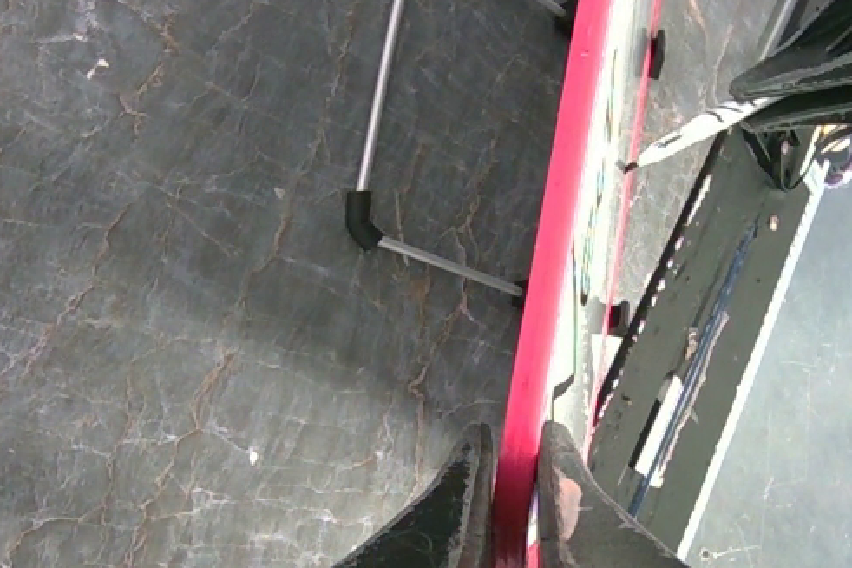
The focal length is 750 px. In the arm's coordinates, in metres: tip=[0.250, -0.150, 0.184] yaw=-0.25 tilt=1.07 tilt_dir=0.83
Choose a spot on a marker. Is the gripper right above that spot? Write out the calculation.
Marker: pixel (719, 118)
Where the gripper would land: (211, 401)
Gap right in the image ≈ 0.179 m
Gap up in the image ≈ 0.117 m
Image right, in the arm's axes = (cos(yaw), sin(yaw)) = (cos(-0.25), sin(-0.25)) = (0.969, -0.247)
Image up, in the arm's axes = (-sin(yaw), cos(yaw)) = (0.247, 0.969)
Move = gap right × image right + gap up × image up = 0.179 × (0.969, -0.247) + 0.117 × (0.247, 0.969) = (0.202, 0.069) m
Target = tip + move = (0.250, -0.150) + (0.202, 0.069) = (0.452, -0.081) m
Distance to move = √(0.202² + 0.069²) = 0.213 m
Lined up (within 0.02 m)? 0.213 ≥ 0.02, so no
